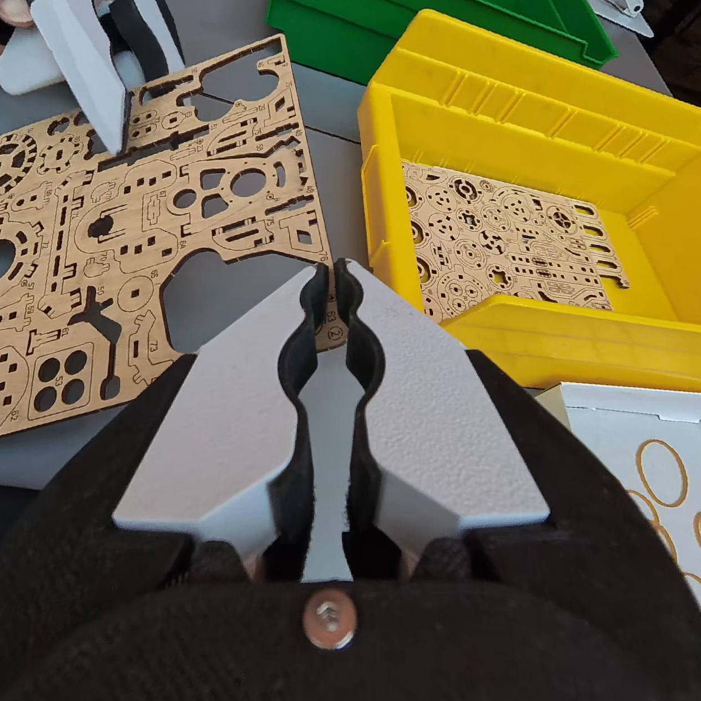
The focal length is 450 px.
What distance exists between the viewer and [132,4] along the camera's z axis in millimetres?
214

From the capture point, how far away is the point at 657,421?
1.039ft

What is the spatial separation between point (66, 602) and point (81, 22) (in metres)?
0.22

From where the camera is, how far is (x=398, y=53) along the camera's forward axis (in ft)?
0.89

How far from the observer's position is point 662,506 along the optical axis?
28.8 centimetres

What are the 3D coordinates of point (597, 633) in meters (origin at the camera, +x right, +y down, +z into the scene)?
(0.027, 0.030, 0.054)

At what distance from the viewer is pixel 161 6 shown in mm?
238

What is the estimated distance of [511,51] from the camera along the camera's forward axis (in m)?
0.28

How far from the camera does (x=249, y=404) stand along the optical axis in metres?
0.08

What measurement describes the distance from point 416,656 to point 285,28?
42.0 cm

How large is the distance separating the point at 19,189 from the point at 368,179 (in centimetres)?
18.5

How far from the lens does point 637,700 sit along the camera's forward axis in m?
0.05

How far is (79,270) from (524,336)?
0.19 meters

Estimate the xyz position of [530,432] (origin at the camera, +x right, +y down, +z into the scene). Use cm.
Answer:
(3.1, 1.3, 8.0)

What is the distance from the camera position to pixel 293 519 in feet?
0.27

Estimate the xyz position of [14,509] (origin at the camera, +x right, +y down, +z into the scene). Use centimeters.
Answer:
(-11.9, 5.5, 16.3)
